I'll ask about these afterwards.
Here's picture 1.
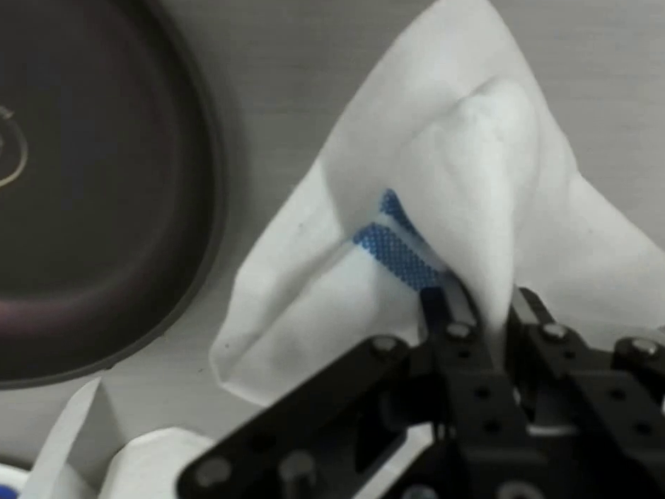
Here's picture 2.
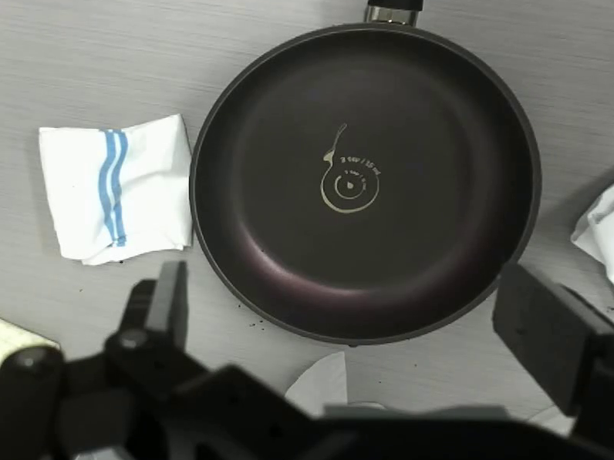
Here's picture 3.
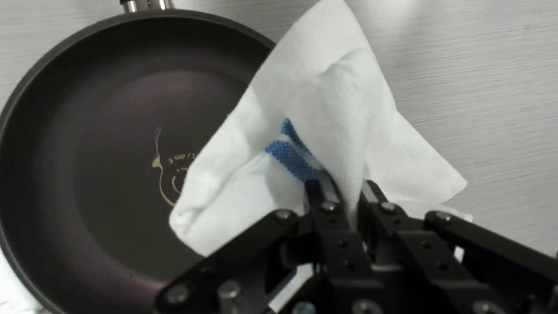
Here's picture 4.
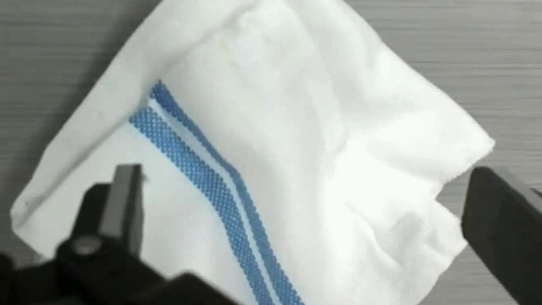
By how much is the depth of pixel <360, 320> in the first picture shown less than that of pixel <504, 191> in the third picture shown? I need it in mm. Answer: 257 millimetres
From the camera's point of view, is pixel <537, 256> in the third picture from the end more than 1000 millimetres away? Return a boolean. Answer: false
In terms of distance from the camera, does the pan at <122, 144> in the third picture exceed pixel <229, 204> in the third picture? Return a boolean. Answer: true
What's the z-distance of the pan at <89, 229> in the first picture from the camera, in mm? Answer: about 384 millimetres
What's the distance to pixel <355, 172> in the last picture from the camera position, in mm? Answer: about 256 millimetres
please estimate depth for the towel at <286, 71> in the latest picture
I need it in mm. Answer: about 231 millimetres
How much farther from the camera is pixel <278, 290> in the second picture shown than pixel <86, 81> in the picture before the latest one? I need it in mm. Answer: 319 millimetres
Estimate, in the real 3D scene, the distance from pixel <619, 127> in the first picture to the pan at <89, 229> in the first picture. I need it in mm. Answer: about 388 millimetres
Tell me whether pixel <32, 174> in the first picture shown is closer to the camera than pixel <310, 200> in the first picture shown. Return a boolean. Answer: false
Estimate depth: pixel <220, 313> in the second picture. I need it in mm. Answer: about 675 millimetres
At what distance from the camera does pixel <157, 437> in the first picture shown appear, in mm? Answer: about 493 millimetres
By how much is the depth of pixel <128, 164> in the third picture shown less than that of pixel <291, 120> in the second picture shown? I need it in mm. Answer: 231 millimetres
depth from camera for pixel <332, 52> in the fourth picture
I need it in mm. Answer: about 237 millimetres
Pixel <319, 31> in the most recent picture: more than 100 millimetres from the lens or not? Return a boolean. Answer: true
